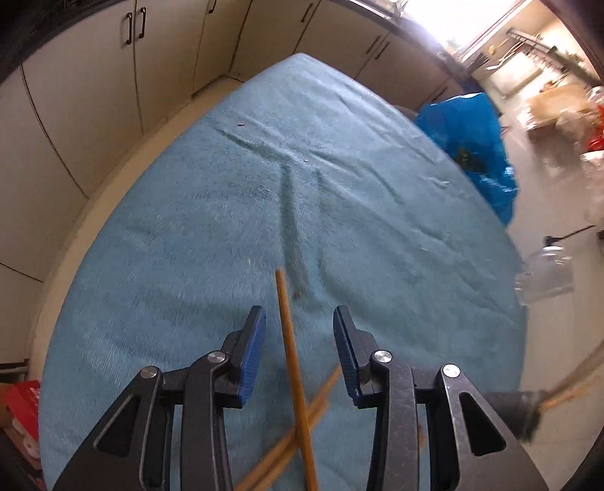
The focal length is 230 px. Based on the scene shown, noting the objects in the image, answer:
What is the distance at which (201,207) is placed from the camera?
0.140 m

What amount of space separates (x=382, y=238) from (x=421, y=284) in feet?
0.200

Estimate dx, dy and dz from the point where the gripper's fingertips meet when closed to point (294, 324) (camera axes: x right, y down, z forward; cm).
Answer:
(-0.3, 1.1, 1.2)

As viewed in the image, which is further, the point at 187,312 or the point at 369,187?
the point at 369,187

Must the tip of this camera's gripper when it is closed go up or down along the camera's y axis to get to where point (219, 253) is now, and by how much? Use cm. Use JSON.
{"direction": "up", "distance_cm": 3.4}

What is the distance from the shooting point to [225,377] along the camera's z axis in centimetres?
7.1

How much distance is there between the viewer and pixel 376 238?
0.624 ft

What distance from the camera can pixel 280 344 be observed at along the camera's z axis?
135mm

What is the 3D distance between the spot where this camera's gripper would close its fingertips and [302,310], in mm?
17

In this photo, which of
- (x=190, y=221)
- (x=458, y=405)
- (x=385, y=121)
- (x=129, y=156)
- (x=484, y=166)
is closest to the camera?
(x=458, y=405)

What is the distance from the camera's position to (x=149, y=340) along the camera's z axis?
10.5 cm

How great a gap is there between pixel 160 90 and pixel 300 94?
3.089 feet

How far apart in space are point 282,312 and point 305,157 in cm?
12.8

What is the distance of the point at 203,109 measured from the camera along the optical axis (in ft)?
3.354

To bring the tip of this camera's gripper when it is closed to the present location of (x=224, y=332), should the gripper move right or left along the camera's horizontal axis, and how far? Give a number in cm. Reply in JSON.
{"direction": "left", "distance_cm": 4.4}

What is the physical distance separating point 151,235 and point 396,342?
0.644 ft

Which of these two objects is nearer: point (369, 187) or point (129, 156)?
point (369, 187)

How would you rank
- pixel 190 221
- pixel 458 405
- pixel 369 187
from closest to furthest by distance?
pixel 458 405 → pixel 190 221 → pixel 369 187

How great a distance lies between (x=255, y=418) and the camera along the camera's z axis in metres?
0.114

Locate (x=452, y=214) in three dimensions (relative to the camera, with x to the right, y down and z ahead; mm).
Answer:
(205, -52, 261)

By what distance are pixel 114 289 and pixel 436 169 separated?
383mm

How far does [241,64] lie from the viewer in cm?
105.5

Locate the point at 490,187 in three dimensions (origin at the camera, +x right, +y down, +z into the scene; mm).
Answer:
(416, -142, 363)

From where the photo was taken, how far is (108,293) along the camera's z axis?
10.1 cm

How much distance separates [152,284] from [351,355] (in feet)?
0.371

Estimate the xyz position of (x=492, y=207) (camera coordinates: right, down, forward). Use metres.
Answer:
(0.443, -0.104, 0.390)

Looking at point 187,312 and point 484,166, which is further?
point 484,166
